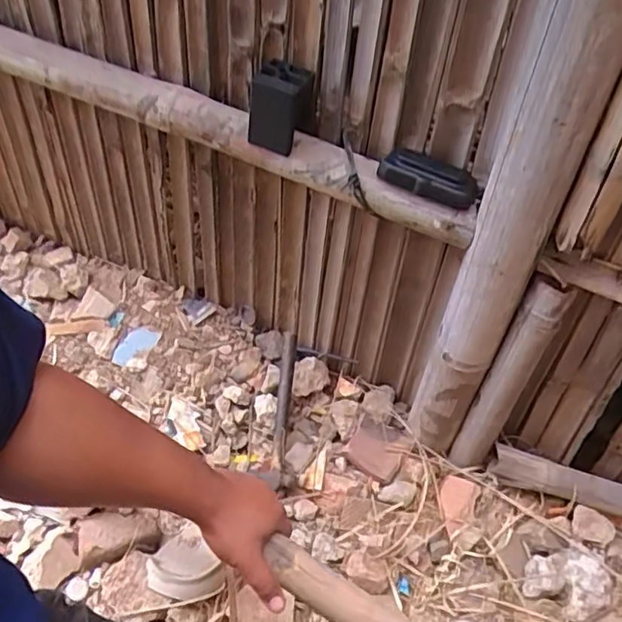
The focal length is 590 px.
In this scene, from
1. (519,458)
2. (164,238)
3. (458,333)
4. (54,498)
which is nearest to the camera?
(54,498)

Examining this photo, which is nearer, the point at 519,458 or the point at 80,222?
the point at 519,458

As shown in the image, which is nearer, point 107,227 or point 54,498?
point 54,498

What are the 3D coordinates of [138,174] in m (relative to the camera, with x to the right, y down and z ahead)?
(-0.276, -0.219, 0.951)

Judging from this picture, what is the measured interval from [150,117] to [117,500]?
0.493m

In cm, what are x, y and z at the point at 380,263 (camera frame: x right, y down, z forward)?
(9.8, -6.8, 83.9)

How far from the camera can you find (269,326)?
103.4cm

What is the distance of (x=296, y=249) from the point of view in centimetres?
89.7

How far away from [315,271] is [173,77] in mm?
336

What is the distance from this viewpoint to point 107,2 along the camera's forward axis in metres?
0.757

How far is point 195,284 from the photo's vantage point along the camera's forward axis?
1.102m

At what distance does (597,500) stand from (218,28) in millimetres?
813

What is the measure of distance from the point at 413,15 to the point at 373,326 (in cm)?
45.9

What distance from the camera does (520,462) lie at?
85.2 cm

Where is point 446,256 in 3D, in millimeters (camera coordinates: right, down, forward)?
(179, -72, 786)

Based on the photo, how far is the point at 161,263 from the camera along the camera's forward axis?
3.508ft

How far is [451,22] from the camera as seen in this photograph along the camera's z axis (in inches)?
22.75

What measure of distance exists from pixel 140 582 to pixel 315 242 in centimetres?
51.9

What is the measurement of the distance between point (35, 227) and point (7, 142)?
180 mm

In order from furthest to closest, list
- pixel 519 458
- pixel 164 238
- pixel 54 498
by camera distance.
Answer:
pixel 164 238
pixel 519 458
pixel 54 498

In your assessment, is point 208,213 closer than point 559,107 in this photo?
No

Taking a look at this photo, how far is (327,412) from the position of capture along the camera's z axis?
963mm

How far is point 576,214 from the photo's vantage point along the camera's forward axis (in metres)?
0.616
